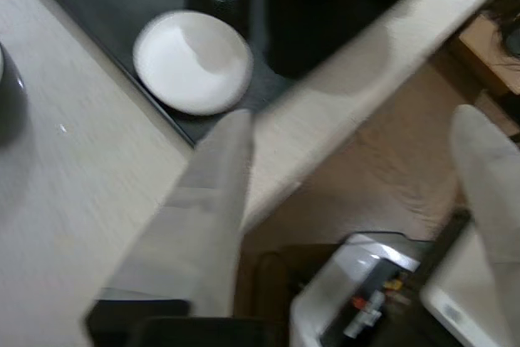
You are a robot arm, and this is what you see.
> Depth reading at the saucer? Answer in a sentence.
It's about 16.0 in away.
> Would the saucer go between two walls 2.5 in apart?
no
